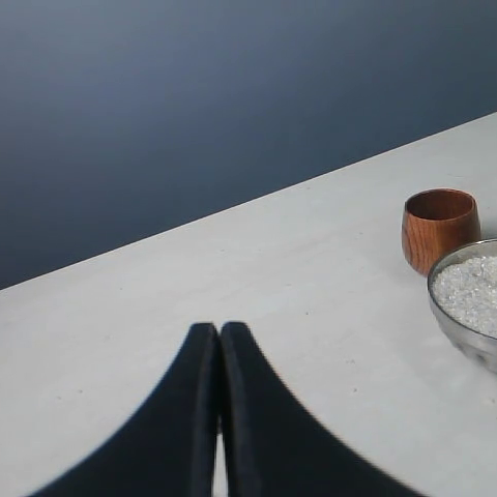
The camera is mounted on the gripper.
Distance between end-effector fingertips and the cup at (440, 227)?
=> Something like 449 mm.
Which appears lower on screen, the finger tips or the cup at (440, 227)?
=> In the image, the finger tips appear lower than the cup at (440, 227).
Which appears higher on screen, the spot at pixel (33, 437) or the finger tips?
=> In the photo, the finger tips appear higher than the spot at pixel (33, 437).
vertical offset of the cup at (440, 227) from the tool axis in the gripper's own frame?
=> Move the gripper 108 mm down.
